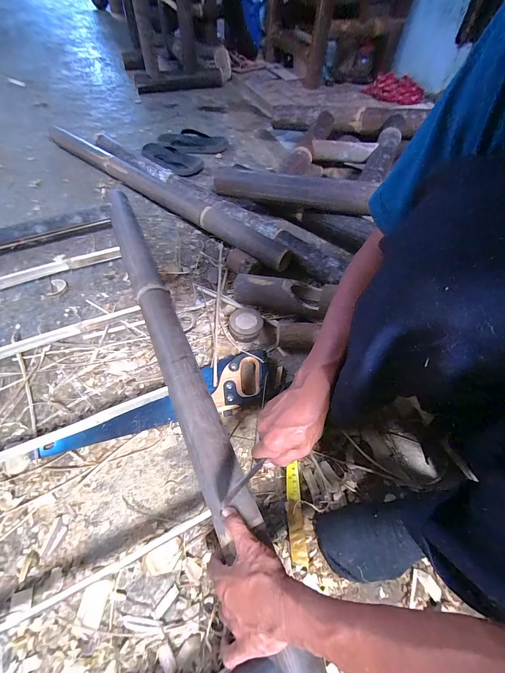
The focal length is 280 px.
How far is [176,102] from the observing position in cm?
140.1

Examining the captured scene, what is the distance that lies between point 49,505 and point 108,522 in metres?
0.104

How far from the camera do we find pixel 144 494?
475 millimetres

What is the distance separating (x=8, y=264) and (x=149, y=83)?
126.2 centimetres

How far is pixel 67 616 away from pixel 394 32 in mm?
2405

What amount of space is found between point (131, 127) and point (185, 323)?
103.1 cm

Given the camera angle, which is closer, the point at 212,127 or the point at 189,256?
the point at 189,256

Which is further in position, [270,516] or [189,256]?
[189,256]

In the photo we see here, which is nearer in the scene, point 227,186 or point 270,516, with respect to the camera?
point 270,516

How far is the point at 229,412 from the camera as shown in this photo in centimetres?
55.6

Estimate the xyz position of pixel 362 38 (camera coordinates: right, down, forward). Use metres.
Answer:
(0.526, -1.423, 1.333)

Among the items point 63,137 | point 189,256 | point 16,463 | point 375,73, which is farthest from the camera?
point 375,73

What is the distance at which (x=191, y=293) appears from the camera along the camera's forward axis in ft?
2.417

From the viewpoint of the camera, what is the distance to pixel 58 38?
63.04 inches

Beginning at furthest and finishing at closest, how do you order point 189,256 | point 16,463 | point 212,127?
point 212,127 → point 189,256 → point 16,463

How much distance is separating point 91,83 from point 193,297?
1.469 metres

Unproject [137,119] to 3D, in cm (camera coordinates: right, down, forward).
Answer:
(-50.0, -94.1, 121.3)

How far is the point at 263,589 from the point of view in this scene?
312mm

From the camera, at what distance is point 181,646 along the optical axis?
37.2 cm

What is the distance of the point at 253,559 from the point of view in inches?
13.25

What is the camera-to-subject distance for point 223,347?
0.643 m

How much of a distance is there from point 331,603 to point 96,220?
3.079ft

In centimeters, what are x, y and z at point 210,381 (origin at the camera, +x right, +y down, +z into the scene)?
(-8.7, 9.3, 58.1)
